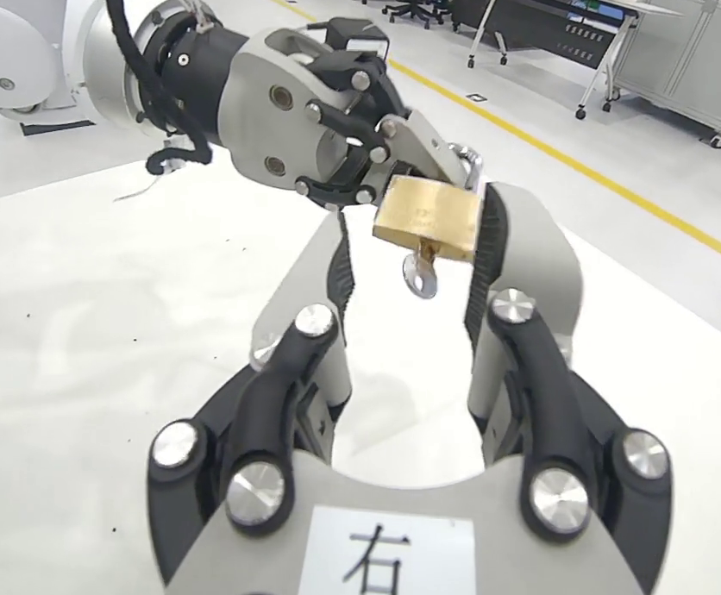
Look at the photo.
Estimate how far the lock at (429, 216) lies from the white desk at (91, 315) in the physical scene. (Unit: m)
roughly 0.338 metres

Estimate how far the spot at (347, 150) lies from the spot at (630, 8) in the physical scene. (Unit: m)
roughly 3.122 metres

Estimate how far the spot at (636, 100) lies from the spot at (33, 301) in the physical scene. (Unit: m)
roughly 3.808 metres

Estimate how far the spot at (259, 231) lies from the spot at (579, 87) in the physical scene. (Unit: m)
roughly 3.459 metres

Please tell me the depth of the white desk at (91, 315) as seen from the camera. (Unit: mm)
roughly 379 millimetres

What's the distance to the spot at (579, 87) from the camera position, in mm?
roughly 2905 millimetres

